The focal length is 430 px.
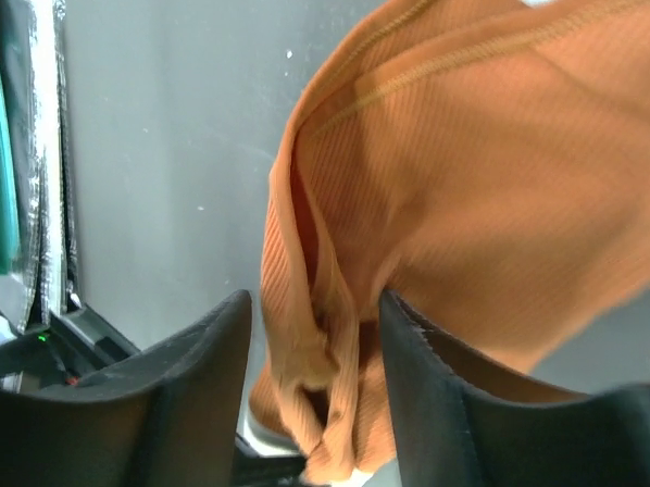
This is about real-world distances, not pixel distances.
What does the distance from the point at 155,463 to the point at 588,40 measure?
120 mm

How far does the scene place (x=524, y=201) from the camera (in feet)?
0.37

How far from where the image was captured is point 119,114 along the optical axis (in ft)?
0.74

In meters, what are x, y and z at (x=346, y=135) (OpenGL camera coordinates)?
(0.006, 0.033, -0.130)

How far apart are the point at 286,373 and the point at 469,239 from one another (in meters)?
0.08

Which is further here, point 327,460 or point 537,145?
point 327,460

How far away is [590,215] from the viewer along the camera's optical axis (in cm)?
10.6

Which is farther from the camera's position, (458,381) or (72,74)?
(72,74)

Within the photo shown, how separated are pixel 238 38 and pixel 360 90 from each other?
69 millimetres

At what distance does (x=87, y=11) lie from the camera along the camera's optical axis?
0.21 m

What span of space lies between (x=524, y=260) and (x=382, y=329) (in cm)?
4.8

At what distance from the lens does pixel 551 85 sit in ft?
0.33

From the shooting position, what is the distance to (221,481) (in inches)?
3.97

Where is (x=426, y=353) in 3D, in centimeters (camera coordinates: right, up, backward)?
(2.2, -2.3, -9.0)

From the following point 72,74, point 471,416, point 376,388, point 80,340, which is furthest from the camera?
point 80,340

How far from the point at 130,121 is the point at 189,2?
0.253ft

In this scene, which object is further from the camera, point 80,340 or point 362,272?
point 80,340

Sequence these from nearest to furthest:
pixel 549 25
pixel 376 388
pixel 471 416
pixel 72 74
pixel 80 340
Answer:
pixel 471 416 < pixel 549 25 < pixel 376 388 < pixel 72 74 < pixel 80 340

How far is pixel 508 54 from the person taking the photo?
0.10 m

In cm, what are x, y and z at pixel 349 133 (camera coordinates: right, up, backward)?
(0.7, 3.4, -12.9)

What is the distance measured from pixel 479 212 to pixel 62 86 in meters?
0.25

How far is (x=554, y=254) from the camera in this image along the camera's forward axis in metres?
0.11

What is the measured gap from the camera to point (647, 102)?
93 mm
